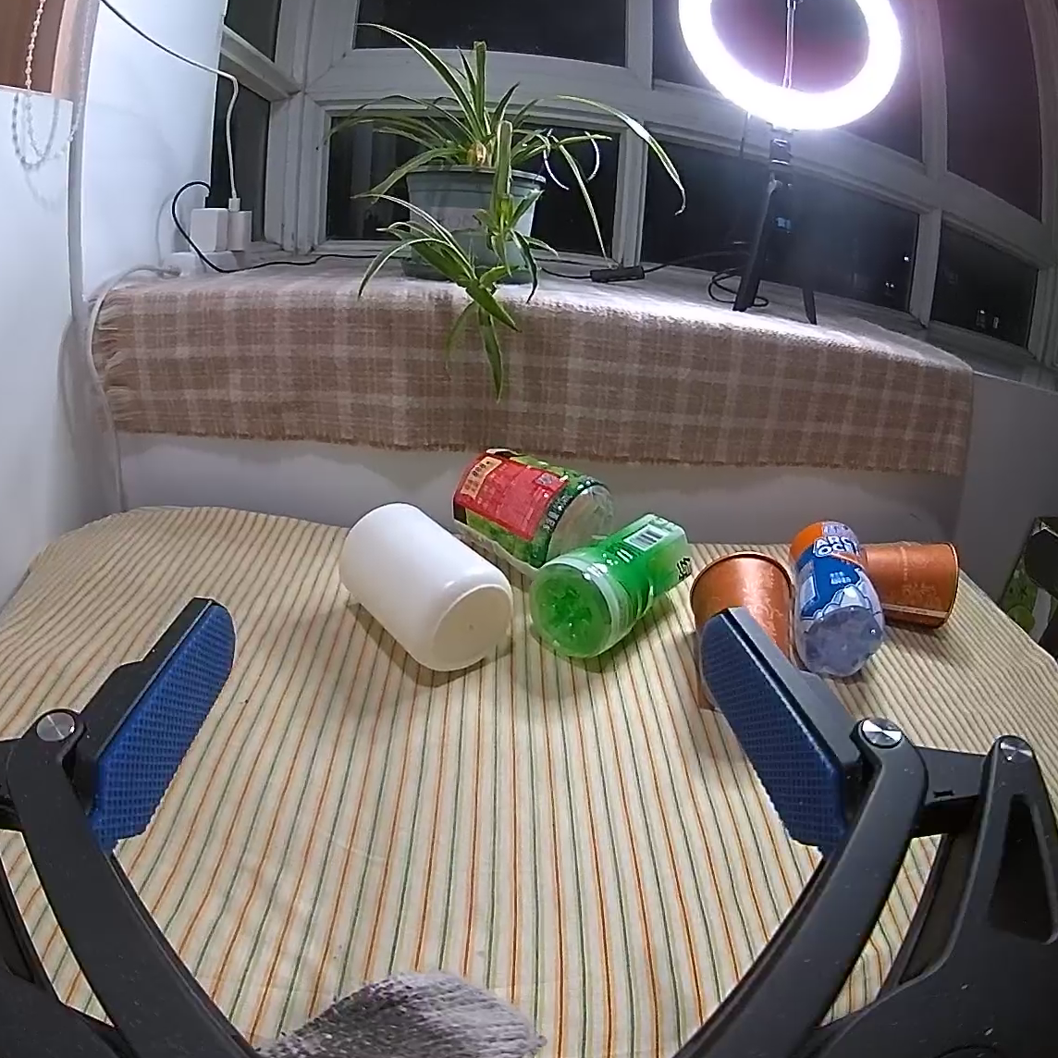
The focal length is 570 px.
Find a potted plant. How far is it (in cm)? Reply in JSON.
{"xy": [473, 143], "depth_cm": 51.4}
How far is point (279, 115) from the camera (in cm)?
98.8
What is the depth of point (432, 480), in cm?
50.0
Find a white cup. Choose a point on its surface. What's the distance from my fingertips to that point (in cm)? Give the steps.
Where the fingertips would meet: at (461, 595), depth ≈ 13.1 cm
White cup: at (442, 603), depth ≈ 29.2 cm
Forward = object depth − fingertip depth = 29.2 − 13.1 = 16.1 cm
Right of the fingertips ≈ -1.0 cm
Down from the fingertips ≈ 4.7 cm
Distance = √(forward² + right² + down²) = √(16.1² + (-1.0)² + 4.7²) = 16.8 cm
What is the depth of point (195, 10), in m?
0.508
